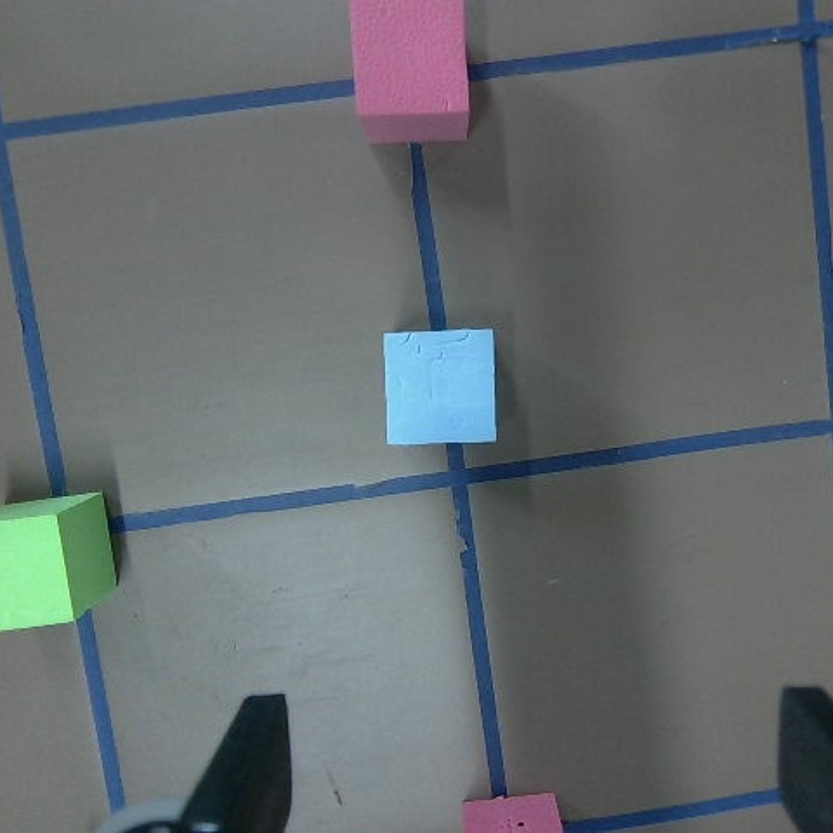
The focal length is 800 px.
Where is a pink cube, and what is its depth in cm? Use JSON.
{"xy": [410, 42], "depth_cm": 41.6}
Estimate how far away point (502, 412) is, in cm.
49.4
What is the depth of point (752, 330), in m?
0.494
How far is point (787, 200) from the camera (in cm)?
48.8
